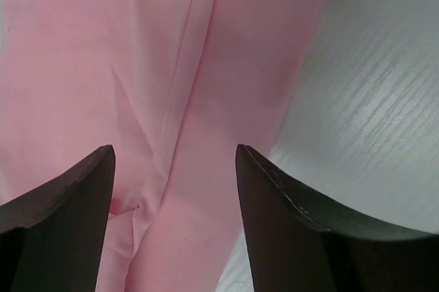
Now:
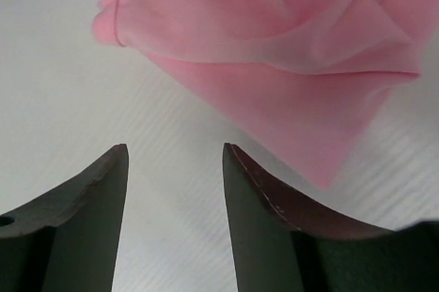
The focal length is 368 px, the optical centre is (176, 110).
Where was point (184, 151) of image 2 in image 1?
hidden
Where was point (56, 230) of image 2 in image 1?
on the gripper
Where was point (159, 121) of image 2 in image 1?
hidden
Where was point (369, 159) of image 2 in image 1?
hidden
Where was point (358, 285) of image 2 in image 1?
on the gripper
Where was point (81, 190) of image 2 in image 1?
on the gripper
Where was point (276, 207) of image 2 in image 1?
on the gripper
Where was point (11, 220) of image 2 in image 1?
on the gripper
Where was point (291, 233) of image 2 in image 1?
on the gripper
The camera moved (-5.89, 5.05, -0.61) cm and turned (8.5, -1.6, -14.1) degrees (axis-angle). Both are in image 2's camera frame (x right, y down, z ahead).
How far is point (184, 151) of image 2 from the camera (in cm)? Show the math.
Match in image 1: hidden, so can't triangulate
Depth ≈ 22.2 cm
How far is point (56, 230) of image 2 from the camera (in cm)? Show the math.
Match in image 1: it moves with the camera, so can't triangulate
Depth ≈ 6.7 cm
